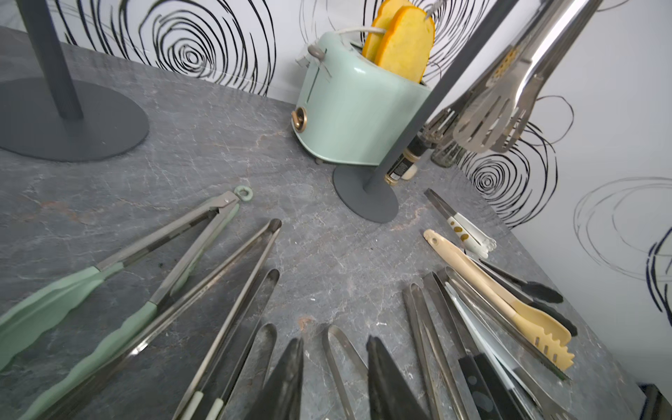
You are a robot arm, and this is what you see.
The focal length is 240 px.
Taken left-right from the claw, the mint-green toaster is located 3.7 cm to the right.
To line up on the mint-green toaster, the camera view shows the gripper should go up.
